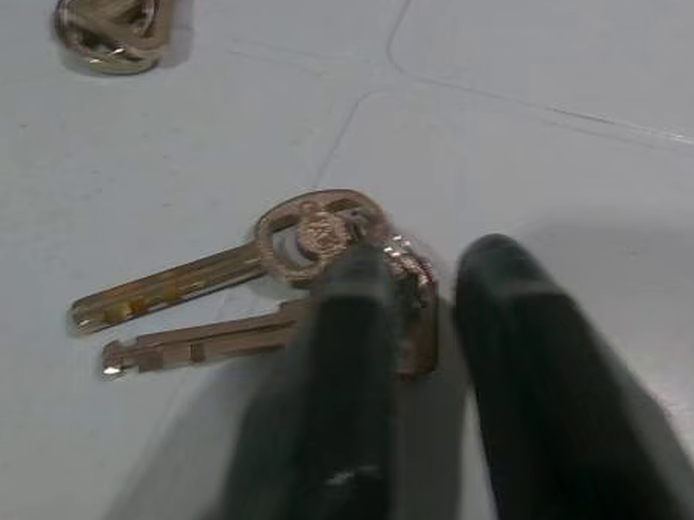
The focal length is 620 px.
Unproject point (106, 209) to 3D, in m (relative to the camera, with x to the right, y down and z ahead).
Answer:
(-0.048, -0.010, 0.126)

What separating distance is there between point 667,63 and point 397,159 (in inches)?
3.19

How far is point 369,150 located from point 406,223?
0.069ft

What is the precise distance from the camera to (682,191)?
0.132 meters

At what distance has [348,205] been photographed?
0.117 m

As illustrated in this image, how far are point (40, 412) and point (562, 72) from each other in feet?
0.441

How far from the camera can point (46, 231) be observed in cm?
12.3

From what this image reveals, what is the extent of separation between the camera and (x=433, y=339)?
107mm

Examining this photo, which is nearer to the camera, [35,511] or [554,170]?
[35,511]

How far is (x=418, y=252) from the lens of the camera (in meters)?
0.119

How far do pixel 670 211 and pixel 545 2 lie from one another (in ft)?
0.239

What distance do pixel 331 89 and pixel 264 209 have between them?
38mm

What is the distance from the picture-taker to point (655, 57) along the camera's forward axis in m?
0.156

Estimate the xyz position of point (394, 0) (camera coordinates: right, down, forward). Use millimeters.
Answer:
(13, -70, 163)

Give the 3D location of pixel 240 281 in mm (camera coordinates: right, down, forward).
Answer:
(-20, 4, 118)

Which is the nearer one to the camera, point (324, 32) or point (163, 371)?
point (163, 371)

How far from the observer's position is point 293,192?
0.130 metres

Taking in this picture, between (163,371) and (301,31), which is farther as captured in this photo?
(301,31)

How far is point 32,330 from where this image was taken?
0.368ft

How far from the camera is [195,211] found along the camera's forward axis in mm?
126

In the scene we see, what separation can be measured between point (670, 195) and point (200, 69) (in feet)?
0.365
